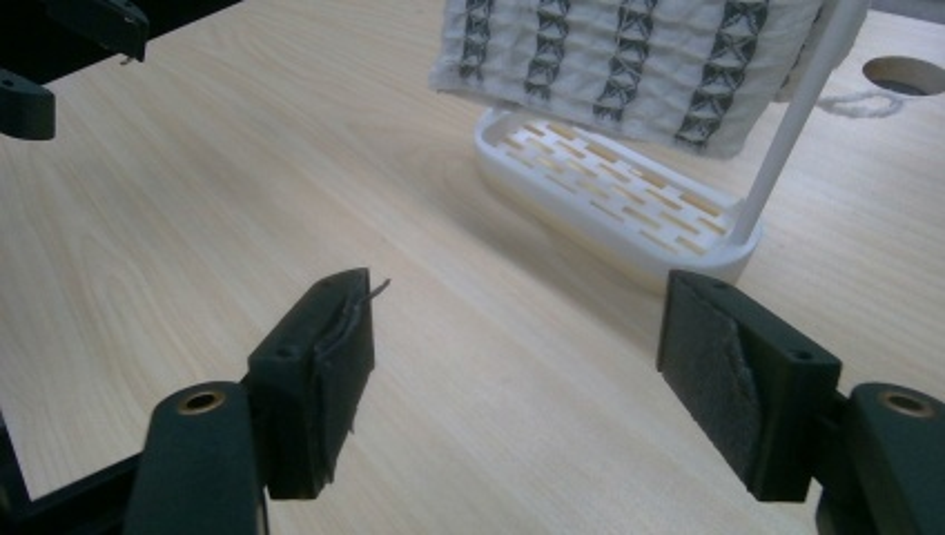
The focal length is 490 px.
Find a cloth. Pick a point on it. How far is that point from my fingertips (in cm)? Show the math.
Where the fingertips would meet: at (510, 295), depth ≈ 11.2 cm
Cloth: at (660, 72), depth ≈ 18.0 cm
Forward = object depth - fingertip depth = 18.0 - 11.2 = 6.8 cm
Right of the fingertips ≈ 6.2 cm
Down from the fingertips ≈ -7.9 cm
Distance = √(forward² + right² + down²) = √(6.8² + 6.2² + (-7.9)²) = 12.1 cm
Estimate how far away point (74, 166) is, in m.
0.354
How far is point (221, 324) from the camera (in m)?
0.249
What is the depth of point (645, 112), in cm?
19.4
